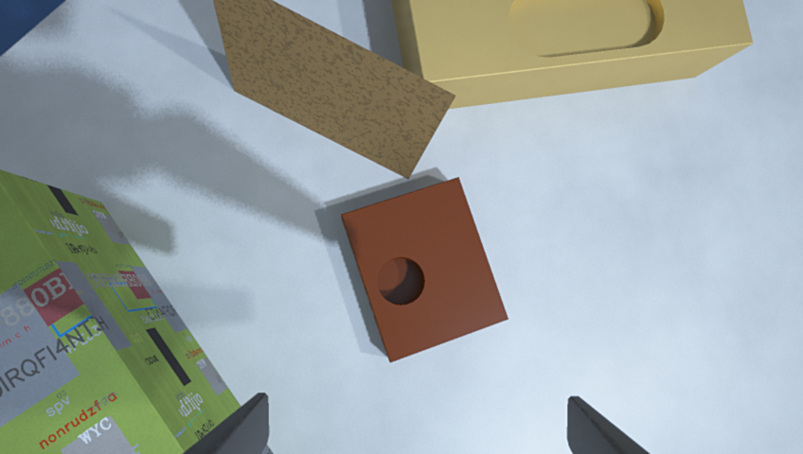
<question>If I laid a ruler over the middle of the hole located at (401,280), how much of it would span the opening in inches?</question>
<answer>1.0 inches</answer>
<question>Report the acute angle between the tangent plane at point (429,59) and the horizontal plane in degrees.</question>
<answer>0 degrees</answer>
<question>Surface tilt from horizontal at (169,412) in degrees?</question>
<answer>90 degrees</answer>
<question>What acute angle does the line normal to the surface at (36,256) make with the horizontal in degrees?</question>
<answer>90 degrees</answer>
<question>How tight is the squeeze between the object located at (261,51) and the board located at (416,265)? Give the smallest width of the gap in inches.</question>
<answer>0.4 inches</answer>
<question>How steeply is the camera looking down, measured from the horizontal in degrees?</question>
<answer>81 degrees</answer>
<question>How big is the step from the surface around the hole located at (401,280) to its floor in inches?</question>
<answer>0.6 inches</answer>
